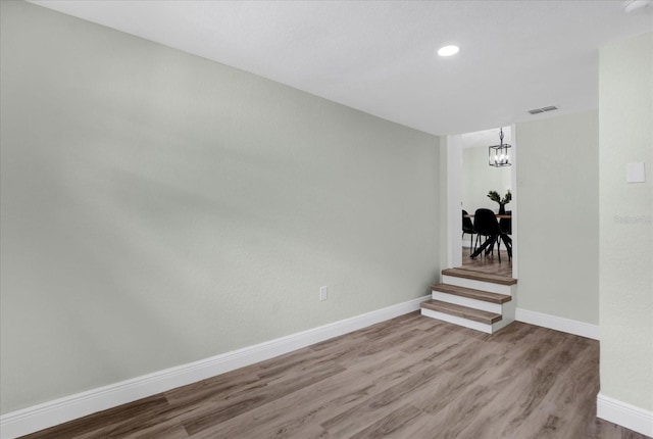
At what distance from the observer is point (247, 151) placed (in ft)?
8.27

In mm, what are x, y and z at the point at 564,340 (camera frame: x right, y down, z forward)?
(2329, 1182, 3084)

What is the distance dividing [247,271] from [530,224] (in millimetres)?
3157

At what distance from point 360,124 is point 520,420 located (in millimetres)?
2797

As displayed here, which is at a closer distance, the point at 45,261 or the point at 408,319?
the point at 45,261

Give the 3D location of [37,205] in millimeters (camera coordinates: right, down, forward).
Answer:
(-1586, -76, 1729)

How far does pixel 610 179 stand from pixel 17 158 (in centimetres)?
342

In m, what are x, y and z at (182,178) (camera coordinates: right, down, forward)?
(-1.01, -0.29, 2.21)

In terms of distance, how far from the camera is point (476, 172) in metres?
7.77

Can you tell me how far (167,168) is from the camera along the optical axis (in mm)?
2154

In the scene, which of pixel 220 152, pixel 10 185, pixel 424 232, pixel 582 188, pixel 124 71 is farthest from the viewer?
pixel 424 232

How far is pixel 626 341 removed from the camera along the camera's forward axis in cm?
190

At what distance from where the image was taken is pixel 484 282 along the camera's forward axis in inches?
149

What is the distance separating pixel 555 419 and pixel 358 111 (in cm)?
296

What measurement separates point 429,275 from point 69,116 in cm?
394

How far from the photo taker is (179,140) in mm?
2203

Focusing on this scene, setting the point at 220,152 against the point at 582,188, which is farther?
the point at 582,188

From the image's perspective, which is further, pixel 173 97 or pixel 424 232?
pixel 424 232

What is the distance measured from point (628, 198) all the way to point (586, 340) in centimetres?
192

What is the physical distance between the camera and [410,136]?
157 inches

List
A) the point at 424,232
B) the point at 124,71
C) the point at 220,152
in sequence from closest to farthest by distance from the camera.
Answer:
the point at 124,71
the point at 220,152
the point at 424,232

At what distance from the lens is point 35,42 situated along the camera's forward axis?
68.1 inches

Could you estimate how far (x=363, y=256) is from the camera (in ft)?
11.2
